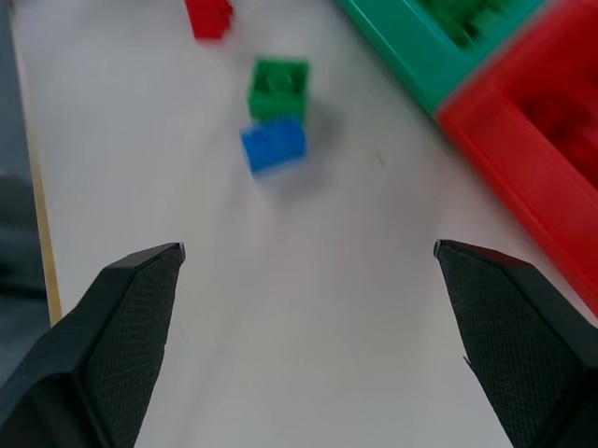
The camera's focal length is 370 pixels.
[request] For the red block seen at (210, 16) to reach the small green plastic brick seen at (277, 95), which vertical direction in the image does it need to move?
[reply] Down
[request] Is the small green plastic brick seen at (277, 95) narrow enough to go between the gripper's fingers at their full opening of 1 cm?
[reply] No
